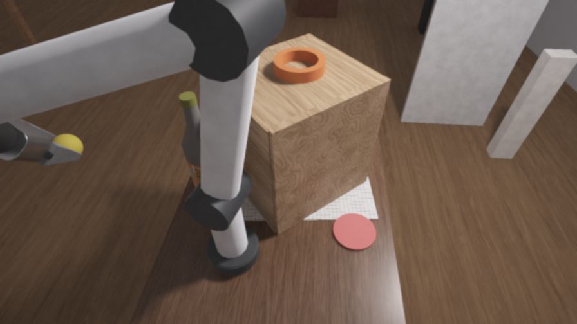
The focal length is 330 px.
The range from the camera to the coaster @ column 354, row 231 is 74.0 centimeters.
In the real scene, the coaster @ column 354, row 231 and the spot at column 371, row 242 are separated by 4.5 centimeters, point to point.
Between the spot at column 334, row 195 and the spot at column 157, row 33, the distance is 57.6 centimeters.
Measured point to point, the spot at column 235, row 229 and the spot at column 434, row 116 are 212.9 centimeters apart.
Of the spot at column 402, row 239 and the spot at column 434, row 116, the one with the larger depth is the spot at column 434, row 116.
From the viewpoint of this photo, the spot at column 371, row 242 is 72.0 centimeters away.
The camera is separated from the spot at column 157, row 33 by 30.6 centimeters.
Comparing how far the spot at column 349, row 182 and the spot at column 235, row 229 are from the camera, the nearer is the spot at column 235, row 229.
